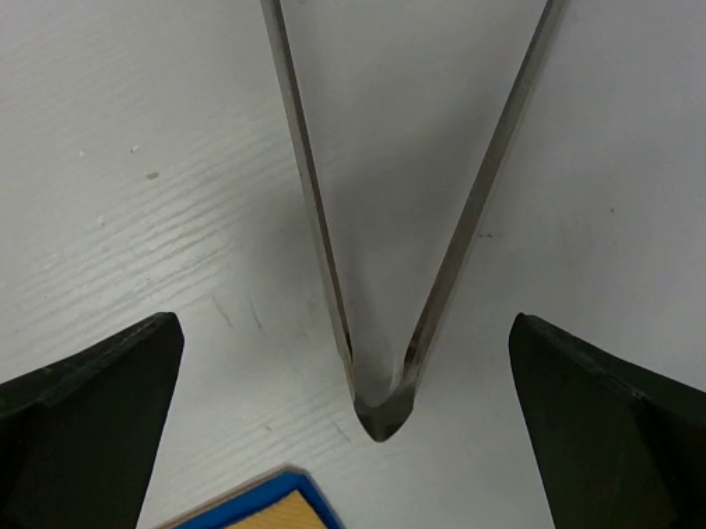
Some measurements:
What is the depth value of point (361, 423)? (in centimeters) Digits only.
21.3
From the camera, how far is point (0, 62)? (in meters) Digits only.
0.185
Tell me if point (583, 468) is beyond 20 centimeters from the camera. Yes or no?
No
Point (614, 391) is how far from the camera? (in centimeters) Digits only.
9.1
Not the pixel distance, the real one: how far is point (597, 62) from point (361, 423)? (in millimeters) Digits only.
157
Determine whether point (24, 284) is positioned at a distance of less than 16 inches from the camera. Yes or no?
Yes
